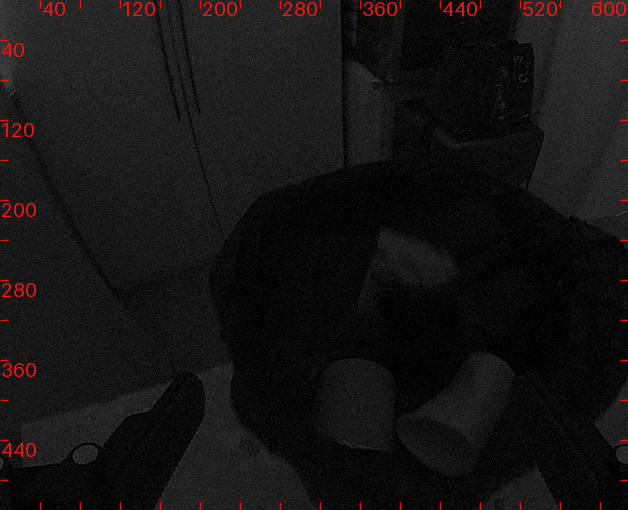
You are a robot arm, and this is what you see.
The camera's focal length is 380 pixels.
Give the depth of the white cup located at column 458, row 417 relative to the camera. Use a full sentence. The white cup located at column 458, row 417 sits about 0.231 meters away.
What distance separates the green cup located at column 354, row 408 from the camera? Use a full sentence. The green cup located at column 354, row 408 sits about 0.278 meters away.
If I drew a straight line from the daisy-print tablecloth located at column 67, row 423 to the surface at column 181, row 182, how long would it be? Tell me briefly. They're about 0.992 meters apart.
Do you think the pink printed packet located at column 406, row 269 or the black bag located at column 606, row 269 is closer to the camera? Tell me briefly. The black bag is closest.
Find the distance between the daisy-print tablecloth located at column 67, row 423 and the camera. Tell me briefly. About 0.330 meters from the camera.
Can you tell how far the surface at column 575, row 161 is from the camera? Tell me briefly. 0.864 meters from the camera.
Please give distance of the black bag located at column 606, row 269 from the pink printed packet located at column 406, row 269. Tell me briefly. That's roughly 0.169 meters.
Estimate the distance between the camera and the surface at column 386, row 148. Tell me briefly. Looks like 1.141 meters.
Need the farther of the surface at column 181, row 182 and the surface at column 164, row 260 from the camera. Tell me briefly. The surface at column 164, row 260 is farther.
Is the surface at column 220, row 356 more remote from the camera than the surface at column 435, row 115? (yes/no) yes
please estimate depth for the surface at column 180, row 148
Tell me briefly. It's 1.130 meters away.
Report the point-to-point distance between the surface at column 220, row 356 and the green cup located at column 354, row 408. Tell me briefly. 1.020 meters or so.
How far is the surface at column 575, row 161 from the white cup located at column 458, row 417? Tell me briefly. Around 0.974 meters, point to point.
